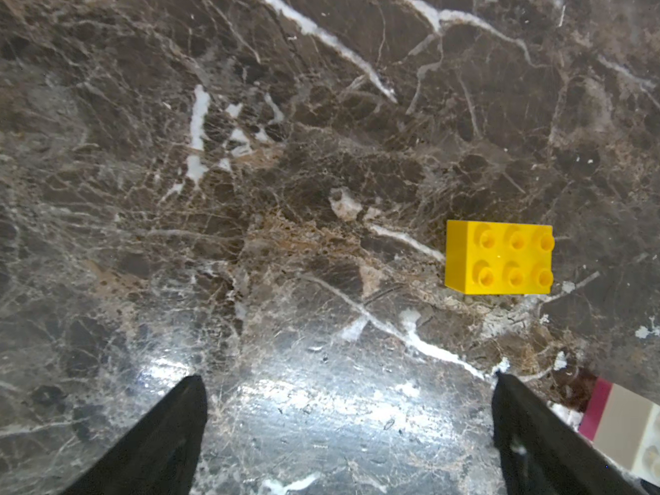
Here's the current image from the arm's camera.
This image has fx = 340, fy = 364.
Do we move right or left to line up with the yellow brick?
right
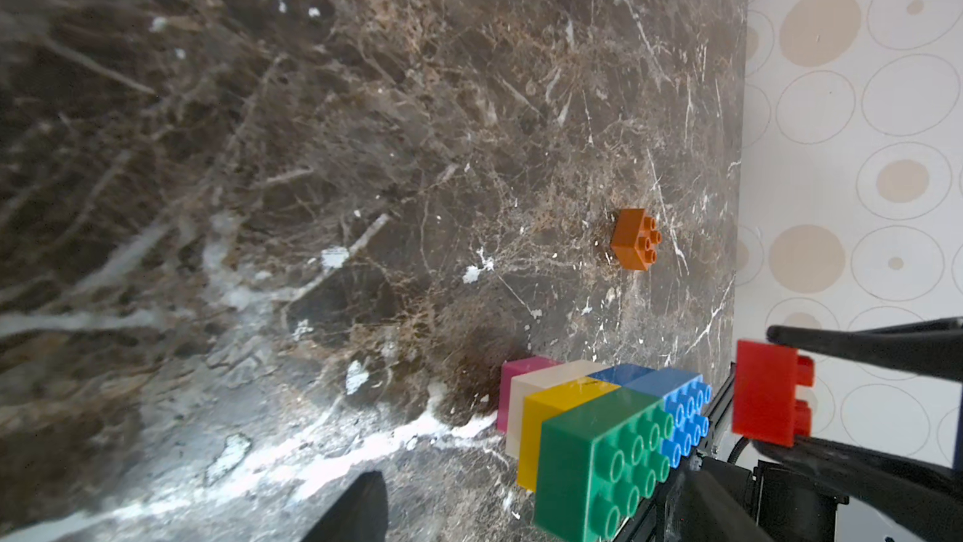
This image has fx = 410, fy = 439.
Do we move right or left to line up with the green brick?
right
